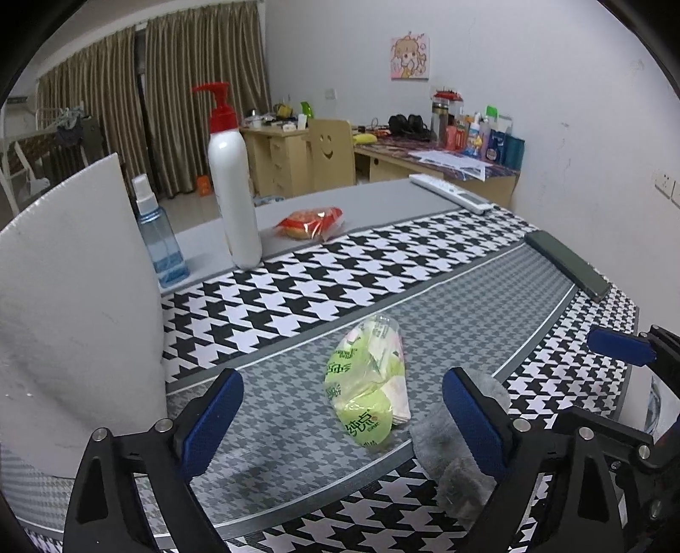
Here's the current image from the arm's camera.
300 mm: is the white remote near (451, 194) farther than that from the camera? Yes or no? Yes
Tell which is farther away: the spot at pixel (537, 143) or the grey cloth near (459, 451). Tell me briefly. The spot at pixel (537, 143) is deeper.
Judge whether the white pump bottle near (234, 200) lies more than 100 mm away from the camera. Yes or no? Yes
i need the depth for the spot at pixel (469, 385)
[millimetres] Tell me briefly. Estimated at 91 mm.
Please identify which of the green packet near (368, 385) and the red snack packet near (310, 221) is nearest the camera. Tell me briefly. The green packet, it seems.
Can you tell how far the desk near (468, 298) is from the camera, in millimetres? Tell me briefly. Estimated at 236 mm.
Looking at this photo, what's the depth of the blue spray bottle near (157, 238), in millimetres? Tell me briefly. 223 mm from the camera.
